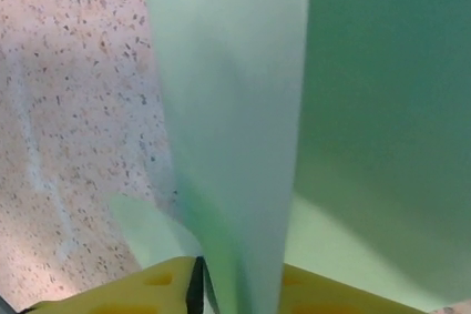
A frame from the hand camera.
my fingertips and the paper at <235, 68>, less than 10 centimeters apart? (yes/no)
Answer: Yes
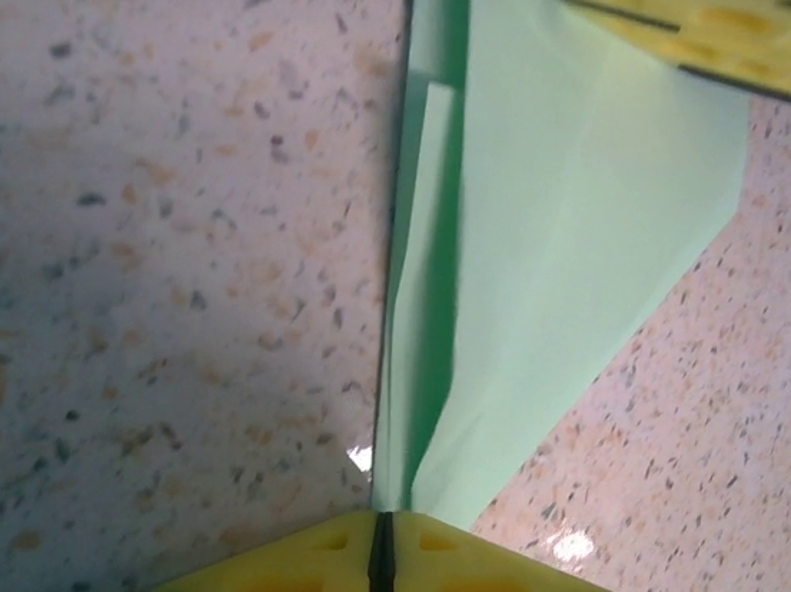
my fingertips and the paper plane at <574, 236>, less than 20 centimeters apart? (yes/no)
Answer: Yes
